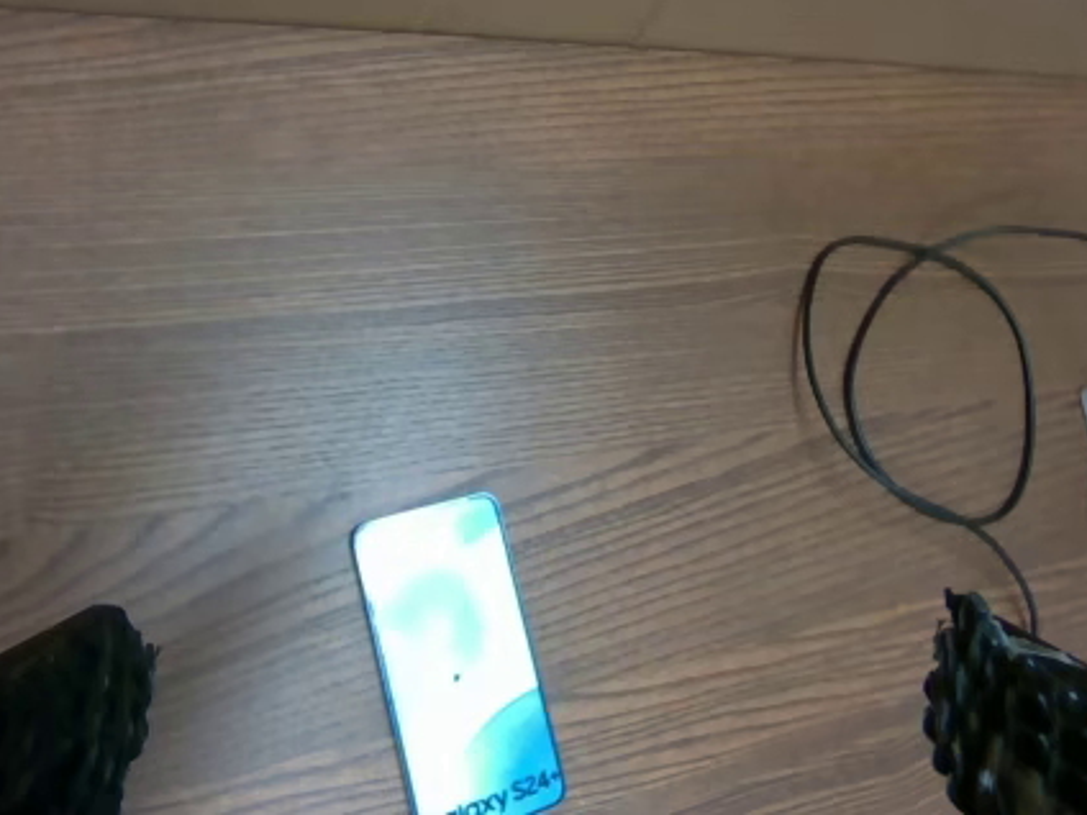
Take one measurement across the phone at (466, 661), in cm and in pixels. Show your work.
Physical span ≈ 7.4 cm
Opposite edges: (382, 681), (530, 647)
Span in pixels = √((530 - 382)² + (681 - 647)²) = 152 px
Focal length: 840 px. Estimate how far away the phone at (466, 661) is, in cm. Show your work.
Depth = focal length × physical span / span in pixels = 840 × 7.4 / 152 = 40.9 cm
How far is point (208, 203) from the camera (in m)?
0.42
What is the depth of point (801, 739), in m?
0.48
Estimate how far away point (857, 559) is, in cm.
51.6
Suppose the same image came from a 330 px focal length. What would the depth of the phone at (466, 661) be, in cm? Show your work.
Depth = focal length × physical span / span in pixels = 330 × 7.4 / 152 = 16.1 cm
